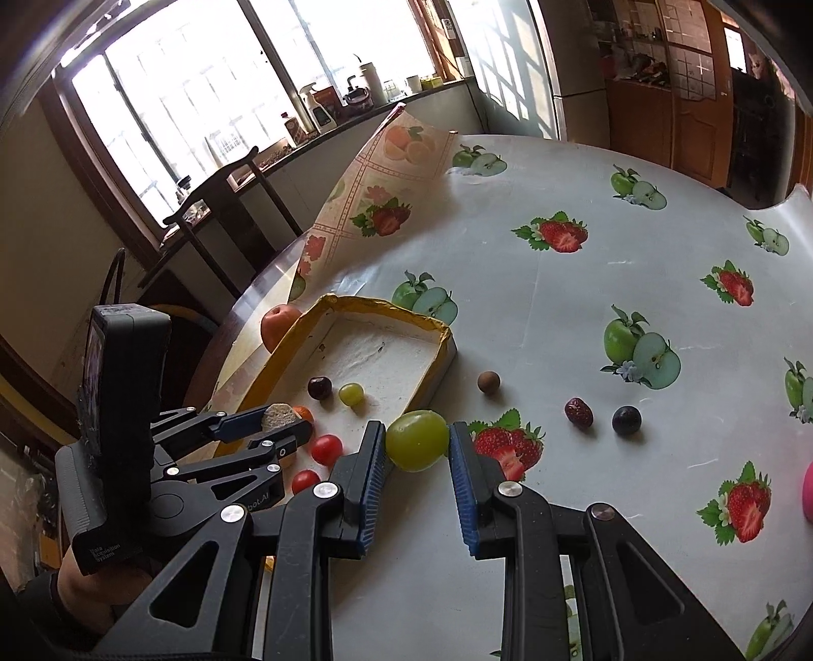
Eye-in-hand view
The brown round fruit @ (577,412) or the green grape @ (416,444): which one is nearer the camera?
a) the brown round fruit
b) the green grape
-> b)
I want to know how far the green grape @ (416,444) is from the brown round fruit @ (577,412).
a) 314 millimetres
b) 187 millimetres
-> b)
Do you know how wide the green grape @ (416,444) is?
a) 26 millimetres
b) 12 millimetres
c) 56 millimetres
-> a)
